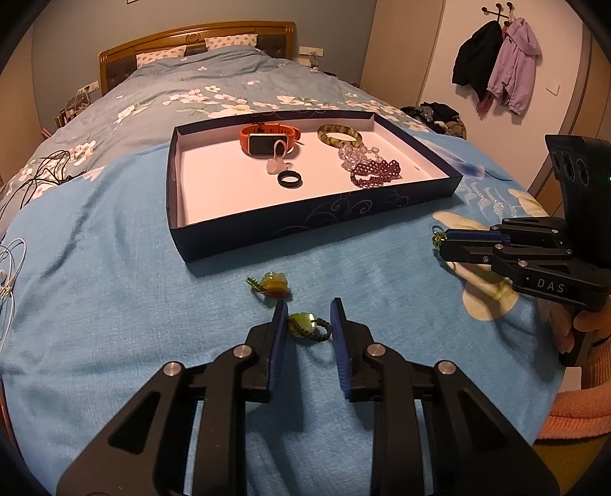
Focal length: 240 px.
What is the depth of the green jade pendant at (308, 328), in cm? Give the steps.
True span: about 1.4 cm
Edge pixels: (306, 339), (312, 313)
Apparent span = sqrt((312 - 306)^2 + (339 - 313)^2) = 27 px
Distance from the camera = focal length * true span / apparent span = 240 * 1.4 / 27 = 12.4 cm
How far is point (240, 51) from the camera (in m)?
1.276
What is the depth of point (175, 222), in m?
0.140
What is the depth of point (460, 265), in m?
0.176
